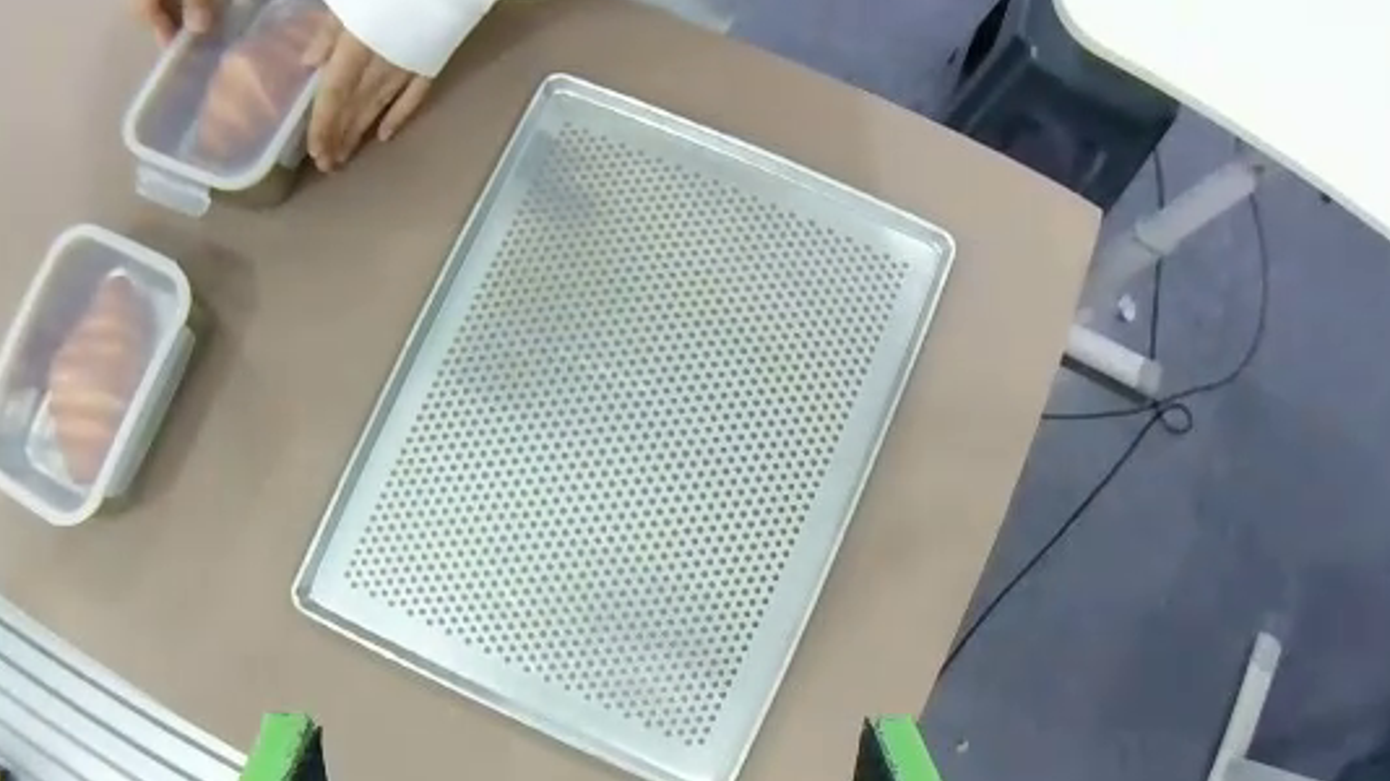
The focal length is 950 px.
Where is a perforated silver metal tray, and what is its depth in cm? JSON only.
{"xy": [631, 415], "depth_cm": 60.4}
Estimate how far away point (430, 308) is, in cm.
61.3
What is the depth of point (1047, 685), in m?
1.436
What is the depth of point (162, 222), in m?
0.642
